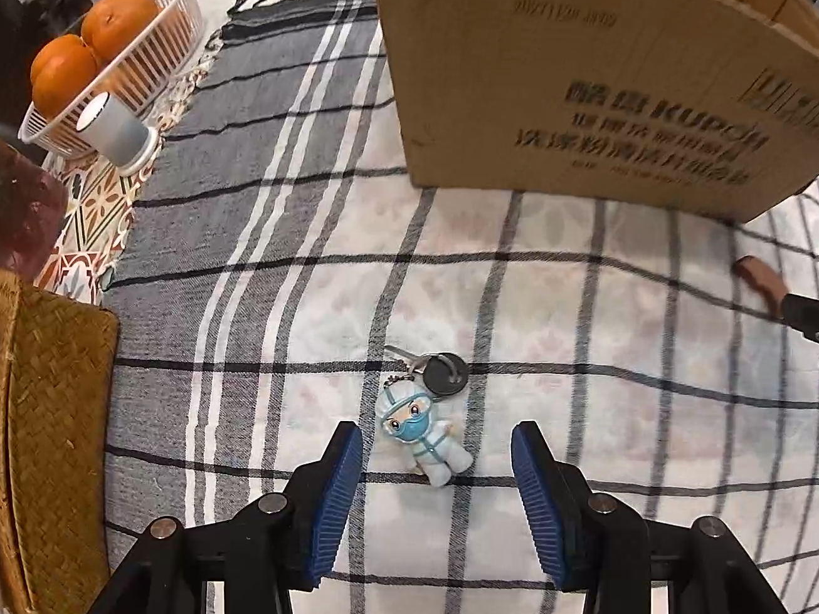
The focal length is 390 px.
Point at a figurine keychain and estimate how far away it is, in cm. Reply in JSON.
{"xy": [404, 410], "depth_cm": 16.3}
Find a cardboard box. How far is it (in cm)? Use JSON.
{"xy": [616, 53], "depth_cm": 9.4}
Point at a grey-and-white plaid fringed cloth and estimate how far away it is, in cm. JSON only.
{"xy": [285, 248], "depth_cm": 20.5}
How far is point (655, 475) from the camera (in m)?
0.17
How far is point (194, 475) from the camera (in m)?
0.18
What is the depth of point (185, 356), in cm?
19.7
